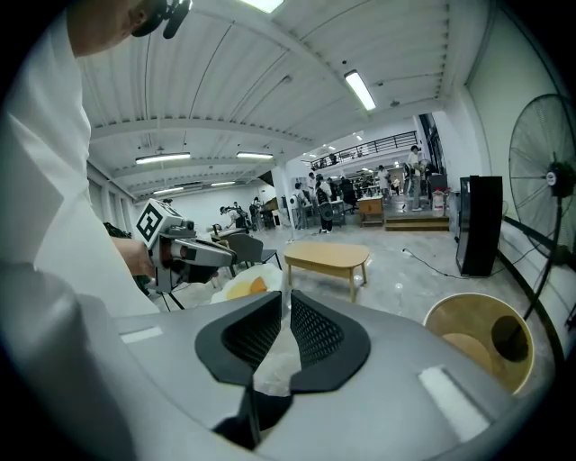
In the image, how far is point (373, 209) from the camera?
10.254 ft

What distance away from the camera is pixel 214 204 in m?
4.91

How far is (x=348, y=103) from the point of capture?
2153 mm

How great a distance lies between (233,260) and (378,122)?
428.4 cm

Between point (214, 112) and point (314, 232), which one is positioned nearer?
point (214, 112)

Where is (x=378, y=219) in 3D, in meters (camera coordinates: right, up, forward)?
(2.386, 0.181, 3.265)

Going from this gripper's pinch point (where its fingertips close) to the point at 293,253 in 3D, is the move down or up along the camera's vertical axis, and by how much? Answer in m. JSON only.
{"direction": "down", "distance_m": 0.274}

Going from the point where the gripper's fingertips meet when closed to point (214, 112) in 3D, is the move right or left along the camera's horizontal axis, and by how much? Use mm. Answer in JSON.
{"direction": "left", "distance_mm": 1286}

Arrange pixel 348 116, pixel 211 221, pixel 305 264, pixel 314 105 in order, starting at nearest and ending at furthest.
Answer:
1. pixel 305 264
2. pixel 314 105
3. pixel 348 116
4. pixel 211 221

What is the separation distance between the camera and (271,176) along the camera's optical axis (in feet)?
17.89

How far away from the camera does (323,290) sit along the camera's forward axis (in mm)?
1483

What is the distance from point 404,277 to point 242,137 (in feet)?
13.69

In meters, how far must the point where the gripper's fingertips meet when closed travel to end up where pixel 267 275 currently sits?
1.40

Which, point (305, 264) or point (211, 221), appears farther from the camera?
point (211, 221)

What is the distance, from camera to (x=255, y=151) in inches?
159.35

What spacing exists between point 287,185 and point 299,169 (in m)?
0.93

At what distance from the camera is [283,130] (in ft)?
10.06

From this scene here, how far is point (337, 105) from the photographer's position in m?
2.23

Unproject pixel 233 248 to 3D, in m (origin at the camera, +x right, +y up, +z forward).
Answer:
(-0.770, -0.318, 1.798)

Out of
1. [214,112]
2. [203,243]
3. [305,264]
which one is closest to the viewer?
[203,243]

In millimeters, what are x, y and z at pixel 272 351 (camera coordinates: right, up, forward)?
(-135, -1008, 861)

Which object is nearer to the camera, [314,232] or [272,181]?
[314,232]

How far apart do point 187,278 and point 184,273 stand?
0.041 feet

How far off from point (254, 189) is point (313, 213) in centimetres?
270.2

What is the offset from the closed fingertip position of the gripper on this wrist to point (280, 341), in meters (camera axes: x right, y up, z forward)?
(-0.067, -0.920, 0.836)

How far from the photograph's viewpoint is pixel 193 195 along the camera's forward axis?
15.067 feet

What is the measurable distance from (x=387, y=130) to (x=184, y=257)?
9059mm
